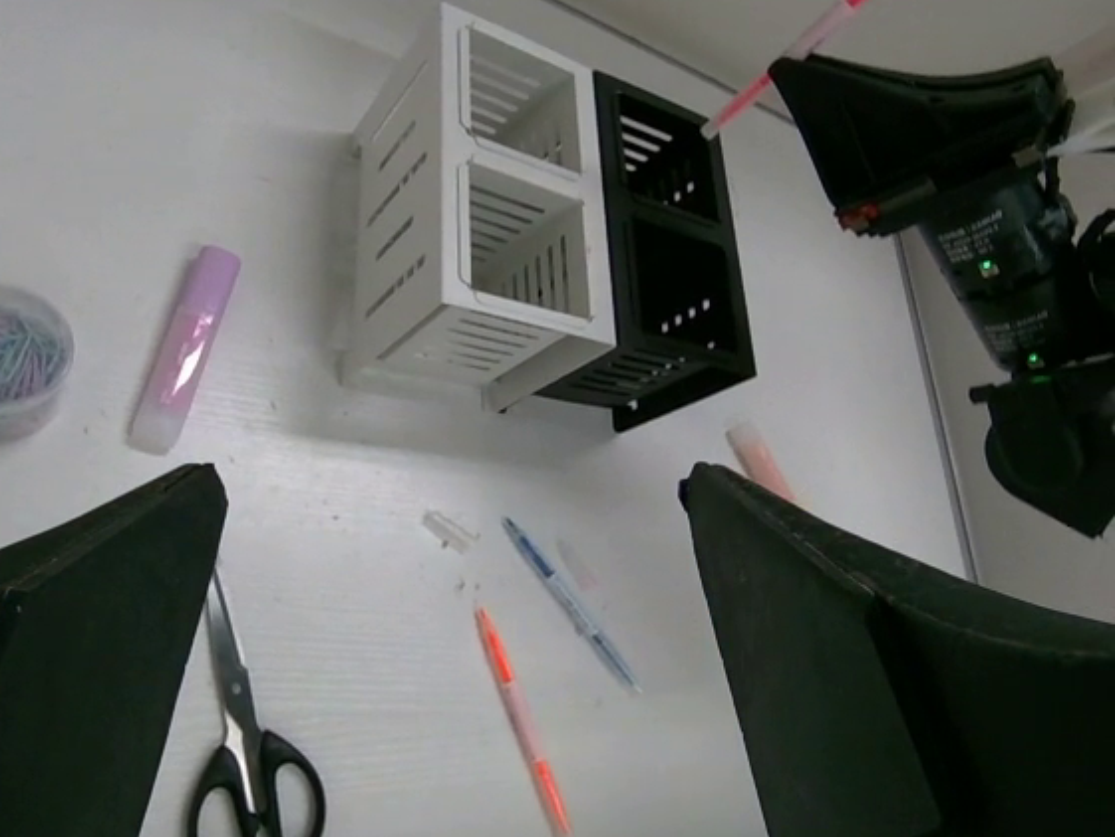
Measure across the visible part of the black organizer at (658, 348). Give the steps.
True span ≈ 21.1 cm
Edge pixels: (641, 422), (693, 114)
Span in the image = sqrt((693 - 641)^2 + (422 - 114)^2) = 312 px
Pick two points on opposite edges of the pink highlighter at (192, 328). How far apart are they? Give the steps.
True span ≈ 12.1 cm
Edge pixels: (147, 453), (221, 249)
Span in the image = sqrt((221 - 147)^2 + (453 - 249)^2) = 217 px
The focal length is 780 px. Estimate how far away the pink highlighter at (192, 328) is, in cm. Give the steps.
Distance from the camera = focal length * true span / span in the image = 780 * 12.1 / 217 = 43.5 cm
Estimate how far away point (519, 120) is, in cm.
50.5
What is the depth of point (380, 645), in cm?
43.3
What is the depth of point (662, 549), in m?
0.558
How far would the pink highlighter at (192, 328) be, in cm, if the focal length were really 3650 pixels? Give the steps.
Distance from the camera = focal length * true span / span in the image = 3650 * 12.1 / 217 = 203.5 cm
